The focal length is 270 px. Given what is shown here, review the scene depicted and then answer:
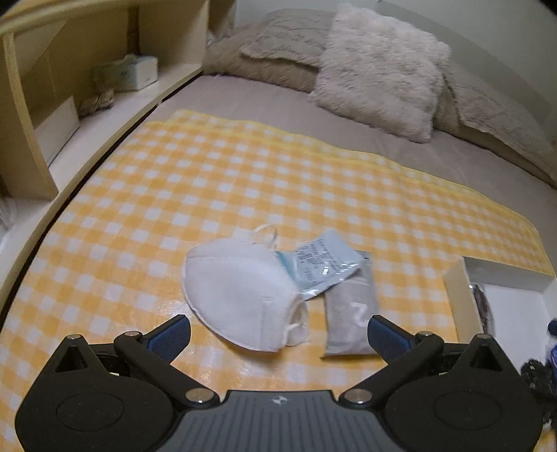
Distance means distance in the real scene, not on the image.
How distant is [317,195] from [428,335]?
1.117ft

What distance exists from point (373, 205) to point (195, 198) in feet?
0.917

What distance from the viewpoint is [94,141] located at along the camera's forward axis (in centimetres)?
37.4

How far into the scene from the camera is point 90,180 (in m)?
0.330

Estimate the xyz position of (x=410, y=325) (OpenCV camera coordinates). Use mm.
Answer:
(159, 117, 280)

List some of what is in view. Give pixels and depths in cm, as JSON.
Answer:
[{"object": "grey pouch", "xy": [352, 316], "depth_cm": 25.3}, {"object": "yellow checked blanket", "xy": [244, 179], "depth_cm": 39.9}, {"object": "white box", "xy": [456, 298], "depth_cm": 29.6}, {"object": "white face mask", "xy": [242, 296], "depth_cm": 22.9}, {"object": "pale blue sealed packet", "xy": [325, 264], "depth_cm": 29.8}]

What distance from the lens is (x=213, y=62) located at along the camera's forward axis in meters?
0.706

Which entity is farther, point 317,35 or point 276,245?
point 317,35

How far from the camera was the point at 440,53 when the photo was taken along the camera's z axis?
550 millimetres

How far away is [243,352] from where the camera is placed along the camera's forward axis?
0.223m

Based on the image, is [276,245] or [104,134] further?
[104,134]

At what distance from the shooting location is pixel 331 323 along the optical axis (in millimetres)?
255

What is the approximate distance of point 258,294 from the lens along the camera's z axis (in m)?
0.226

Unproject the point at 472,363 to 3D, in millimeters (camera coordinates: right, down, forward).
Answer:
(64, 43, 62)

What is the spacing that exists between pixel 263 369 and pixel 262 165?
1.045 ft

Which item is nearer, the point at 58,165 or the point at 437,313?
the point at 437,313

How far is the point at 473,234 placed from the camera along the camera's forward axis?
42.2 cm

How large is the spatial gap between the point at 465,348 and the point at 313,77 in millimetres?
814
